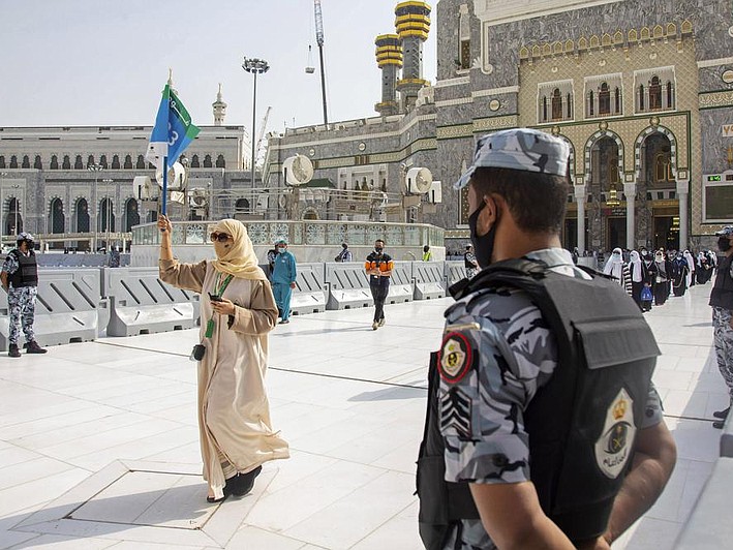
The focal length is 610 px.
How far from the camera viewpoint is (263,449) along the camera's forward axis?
351 centimetres

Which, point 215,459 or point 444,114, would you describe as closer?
point 215,459

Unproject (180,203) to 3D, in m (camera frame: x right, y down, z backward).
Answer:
(-6.74, -2.60, -22.35)

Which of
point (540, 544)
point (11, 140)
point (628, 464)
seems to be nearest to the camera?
point (540, 544)

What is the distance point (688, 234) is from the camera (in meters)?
26.0

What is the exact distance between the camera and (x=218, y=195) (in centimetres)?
2524

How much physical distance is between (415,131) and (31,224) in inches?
1590

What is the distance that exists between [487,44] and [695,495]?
3018 centimetres

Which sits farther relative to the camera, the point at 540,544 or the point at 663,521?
the point at 663,521

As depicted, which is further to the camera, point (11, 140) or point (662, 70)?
point (11, 140)

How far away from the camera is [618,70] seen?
27.4 m

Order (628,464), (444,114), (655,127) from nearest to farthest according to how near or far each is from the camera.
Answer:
(628,464), (655,127), (444,114)

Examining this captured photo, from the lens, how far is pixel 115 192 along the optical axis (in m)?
58.4

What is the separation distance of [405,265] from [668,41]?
18219 mm

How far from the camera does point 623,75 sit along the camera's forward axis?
2724cm

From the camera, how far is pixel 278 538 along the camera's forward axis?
294 centimetres

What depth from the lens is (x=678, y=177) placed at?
2598cm

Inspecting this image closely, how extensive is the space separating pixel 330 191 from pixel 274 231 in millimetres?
5059

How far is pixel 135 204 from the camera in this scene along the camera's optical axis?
59.5m

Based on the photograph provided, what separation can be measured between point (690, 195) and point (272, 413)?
25.9 metres

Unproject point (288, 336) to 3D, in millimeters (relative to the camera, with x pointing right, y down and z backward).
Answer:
(-1226, 974, -9734)

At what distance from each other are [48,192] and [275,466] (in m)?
61.8

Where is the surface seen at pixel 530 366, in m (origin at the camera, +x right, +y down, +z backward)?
(0.31, 0.17, -1.16)
